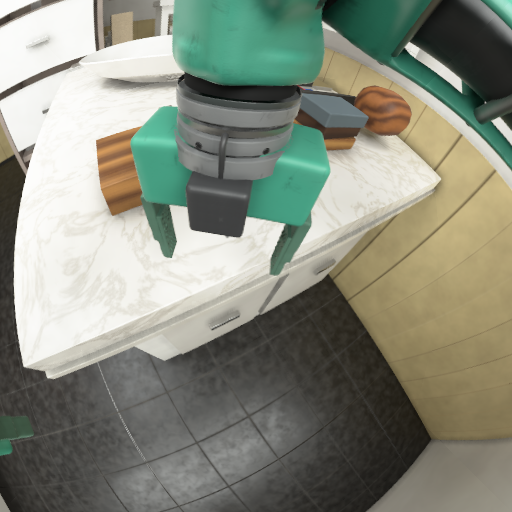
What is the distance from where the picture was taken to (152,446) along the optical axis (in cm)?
74.4

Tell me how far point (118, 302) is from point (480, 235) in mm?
994

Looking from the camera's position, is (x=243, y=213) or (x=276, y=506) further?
(x=276, y=506)

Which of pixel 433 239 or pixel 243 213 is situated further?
pixel 433 239

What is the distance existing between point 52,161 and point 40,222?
7.09 inches

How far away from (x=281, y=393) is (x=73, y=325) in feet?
3.42

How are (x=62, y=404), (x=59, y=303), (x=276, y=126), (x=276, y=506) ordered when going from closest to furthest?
(x=276, y=126) → (x=59, y=303) → (x=276, y=506) → (x=62, y=404)

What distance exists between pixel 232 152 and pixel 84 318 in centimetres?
25.5

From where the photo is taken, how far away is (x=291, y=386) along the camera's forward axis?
102.2 cm

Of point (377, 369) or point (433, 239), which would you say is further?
point (377, 369)

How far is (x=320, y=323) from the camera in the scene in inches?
48.14

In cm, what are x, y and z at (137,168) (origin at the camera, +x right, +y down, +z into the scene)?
(-7.0, -5.1, 11.8)

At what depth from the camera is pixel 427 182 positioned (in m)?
0.55

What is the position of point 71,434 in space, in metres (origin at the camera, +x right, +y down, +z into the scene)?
(-0.915, 0.885, 0.645)

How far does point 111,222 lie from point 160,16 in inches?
69.15

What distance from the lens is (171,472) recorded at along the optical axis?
0.69m

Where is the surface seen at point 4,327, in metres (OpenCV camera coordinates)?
(-1.548, 0.440, 0.775)

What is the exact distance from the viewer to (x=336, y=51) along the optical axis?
0.70m

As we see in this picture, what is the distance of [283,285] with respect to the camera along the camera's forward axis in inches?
30.89

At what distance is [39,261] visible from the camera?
0.23 meters

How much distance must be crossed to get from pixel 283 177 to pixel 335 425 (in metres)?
1.29

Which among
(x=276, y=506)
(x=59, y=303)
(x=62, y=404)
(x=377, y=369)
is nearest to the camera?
(x=59, y=303)

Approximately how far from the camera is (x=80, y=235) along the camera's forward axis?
0.877 feet
